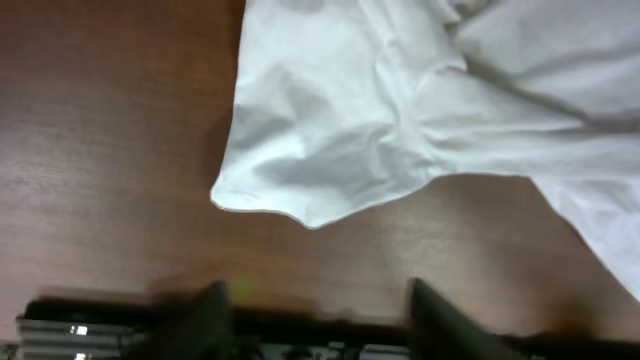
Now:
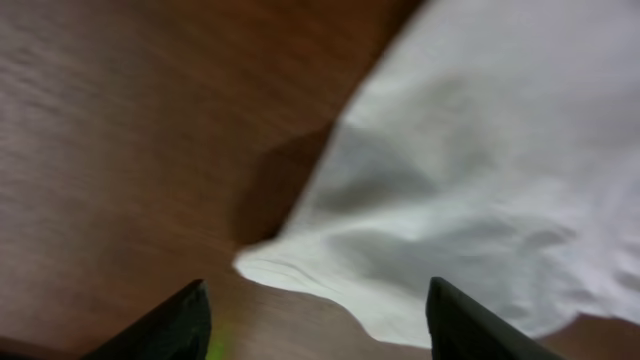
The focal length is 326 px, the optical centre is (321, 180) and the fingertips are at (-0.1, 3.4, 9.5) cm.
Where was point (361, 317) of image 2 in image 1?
[296, 214]
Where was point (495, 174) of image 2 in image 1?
[325, 106]
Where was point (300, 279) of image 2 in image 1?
[250, 199]
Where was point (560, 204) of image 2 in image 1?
[372, 111]
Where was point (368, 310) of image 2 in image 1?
[295, 207]
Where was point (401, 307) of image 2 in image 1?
[307, 197]
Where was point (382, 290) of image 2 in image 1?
[293, 190]
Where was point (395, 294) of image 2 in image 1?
[300, 189]
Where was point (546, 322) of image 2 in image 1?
[407, 185]
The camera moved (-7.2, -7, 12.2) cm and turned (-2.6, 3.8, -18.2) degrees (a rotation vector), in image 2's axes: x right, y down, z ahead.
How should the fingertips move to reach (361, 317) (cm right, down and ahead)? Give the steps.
Match in image 1: (296, 214)
Lens distortion: small
Corrected for the turn = (296, 214) rotated by (2.6, -3.8, 18.2) degrees = (267, 187)
Parallax in y = 187 - 317 = -130 px
Pixels from centre = 187 - 180 = 7 px
Depth = (focal length × move down - pixels from centre × move ahead) / parallax = (326 × (-7) - 7 × 12.2) / (-130) = (-2282 - 85.4) / (-130) = -2367.4 / (-130) = 18.2 cm
Right of the camera = (x - centre x) × depth / focal length = (361 - 321) × 18.2 / 326 = 2.2 cm
Down from the camera = (y - centre y) × depth / focal length = (317 - 180) × 18.2 / 326 = 7.6 cm
Offset = (right, down, depth) - fingertips = (2.2, 7.6, 18.2) - (-0.1, 3.4, 9.5) = (2.3, 4.2, 8.7) cm
If I closed now, would that point be between the fingertips? no
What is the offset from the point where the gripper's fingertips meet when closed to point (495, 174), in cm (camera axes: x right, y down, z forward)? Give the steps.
Match in image 1: (325, 106)
Lens distortion: small
Corrected for the turn = (325, 106) rotated by (2.6, -3.8, 18.2) degrees = (329, 92)
Parallax in x = 329 - 495 = -166 px
Pixels from centre = 329 - 321 = 8 px
Depth = (focal length × move right - pixels from centre × move ahead) / parallax = (326 × (-7.2) - 8 × 12.2) / (-166) = (-2347.2 - 97.6) / (-166) = -2444.8 / (-166) = 14.7 cm
Right of the camera = (x - centre x) × depth / focal length = (495 - 321) × 14.7 / 326 = 7.8 cm
Down from the camera = (y - centre y) × depth / focal length = (174 - 180) × 14.7 / 326 = -0.3 cm
Offset = (right, down, depth) - fingertips = (7.8, -0.3, 14.7) - (-0.1, 3.4, 9.5) = (7.9, -3.7, 5.2) cm
If I closed now, would that point be between the fingertips? no
